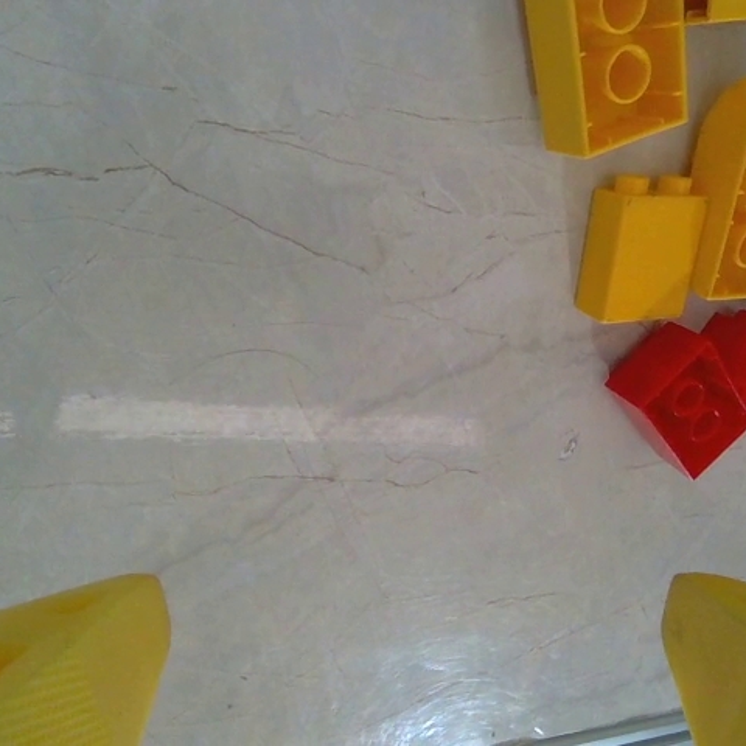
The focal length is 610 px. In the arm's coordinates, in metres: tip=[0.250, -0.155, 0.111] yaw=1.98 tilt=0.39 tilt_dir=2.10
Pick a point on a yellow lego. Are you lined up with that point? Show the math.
Yellow lego: pixel (608, 55)
Where the gripper would land: (287, 376)
Error right in the image ~ 0.080 m
Error up in the image ~ 0.081 m
Image right, in the arm's axes = (cos(yaw), sin(yaw)) = (cos(1.98), sin(1.98)) = (-0.398, 0.917)
Image up, in the arm's axes = (-sin(yaw), cos(yaw)) = (-0.917, -0.398)
Move = error right * image right + error up * image up = 0.080 * (-0.398, 0.917) + 0.081 * (-0.917, -0.398) = (-0.106, 0.041) m
New position = tip + move = (0.250, -0.155) + (-0.106, 0.041) = (0.144, -0.114) m
Distance to move = sqrt((-0.106)**2 + 0.041**2) = 0.114 m
Lined up (within 0.02 m)? 0.114 >= 0.02, so no
